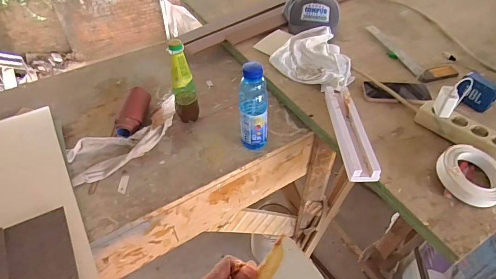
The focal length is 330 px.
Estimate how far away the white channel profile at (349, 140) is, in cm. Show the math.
Edges: (331, 87), (365, 182)
True size ≈ 23.1 cm
Apparent size = √((365 − 331)² + (182 − 87)²) = 101 px
Depth = focal length × true size / apparent size = 330 × 23.1 / 101 = 75.5 cm
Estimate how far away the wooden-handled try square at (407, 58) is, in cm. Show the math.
Edges: (365, 27), (458, 75)
True size ≈ 31.7 cm
Apparent size = √((458 − 365)² + (75 − 27)²) = 105 px
Depth = focal length × true size / apparent size = 330 × 31.7 / 105 = 99.6 cm
